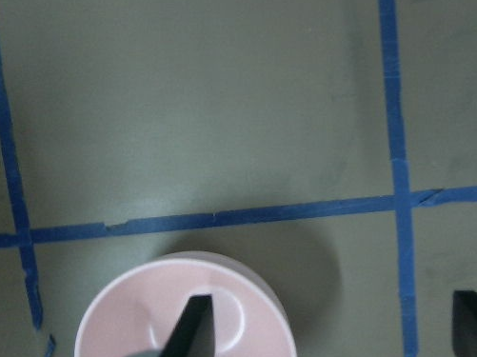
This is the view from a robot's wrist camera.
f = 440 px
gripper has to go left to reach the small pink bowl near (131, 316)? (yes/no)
yes
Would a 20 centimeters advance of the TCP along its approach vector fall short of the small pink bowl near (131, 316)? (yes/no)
no
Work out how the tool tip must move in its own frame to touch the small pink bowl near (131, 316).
left: 11.3 centimeters / down: 5.4 centimeters / forward: 10.0 centimeters
